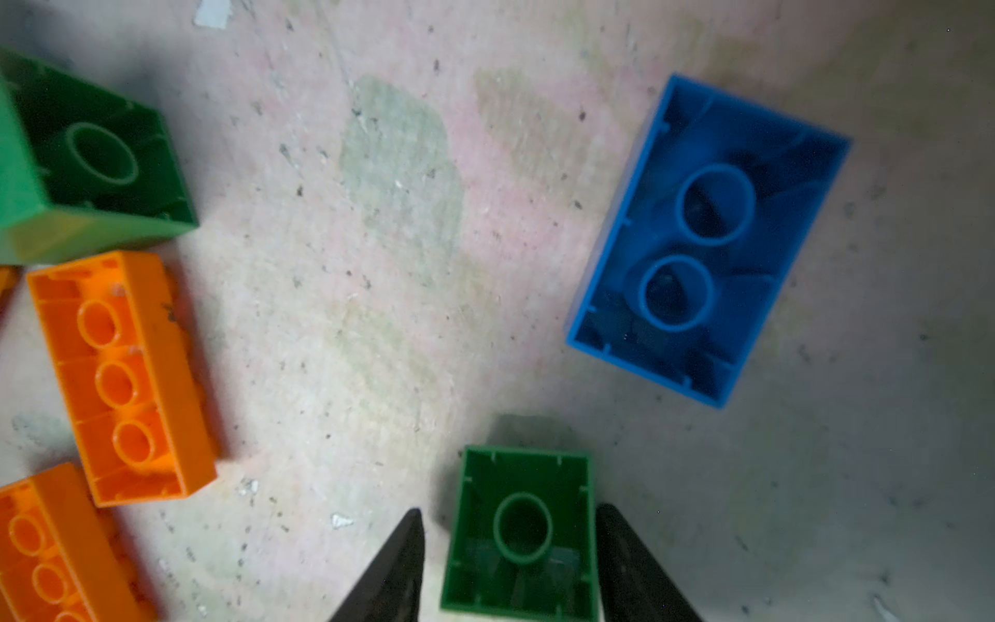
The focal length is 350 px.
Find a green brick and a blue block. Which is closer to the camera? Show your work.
Green brick: at (95, 193), depth ≈ 8.7 cm
Blue block: at (730, 171), depth ≈ 6.2 cm
Compare the depths: 6.2 < 8.7
Answer: blue block
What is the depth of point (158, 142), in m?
0.10
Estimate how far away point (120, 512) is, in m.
0.12
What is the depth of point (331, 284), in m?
0.10
